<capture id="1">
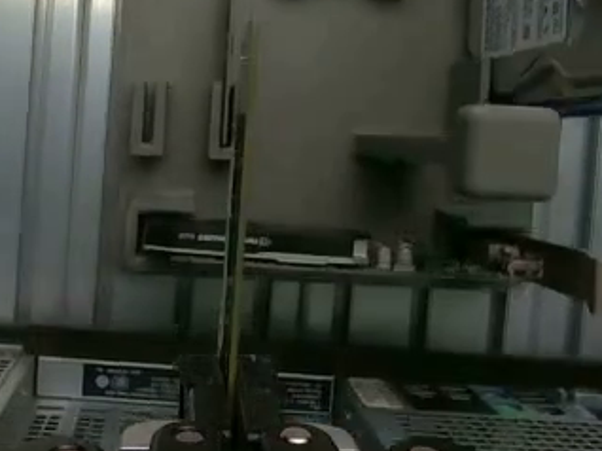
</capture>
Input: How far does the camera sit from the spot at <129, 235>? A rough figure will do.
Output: 315 mm
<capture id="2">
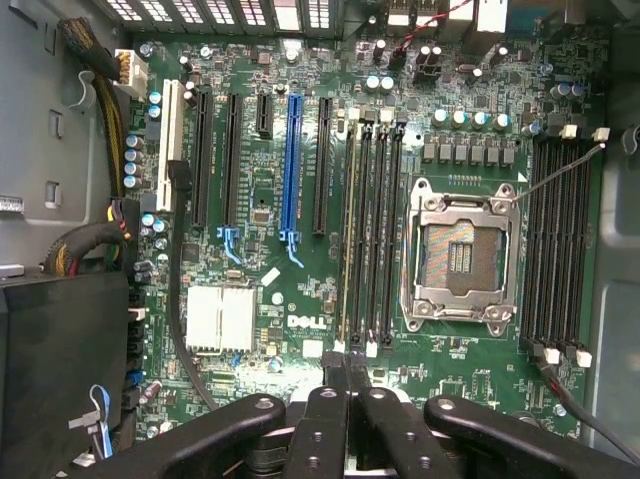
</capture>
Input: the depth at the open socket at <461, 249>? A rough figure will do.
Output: 264 mm
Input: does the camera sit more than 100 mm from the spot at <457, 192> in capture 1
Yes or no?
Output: Yes
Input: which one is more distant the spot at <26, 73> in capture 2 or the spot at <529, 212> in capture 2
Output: The spot at <529, 212> in capture 2
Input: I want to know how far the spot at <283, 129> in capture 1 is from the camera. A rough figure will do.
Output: 361 mm
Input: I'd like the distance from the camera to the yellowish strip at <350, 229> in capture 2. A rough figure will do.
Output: 265 mm
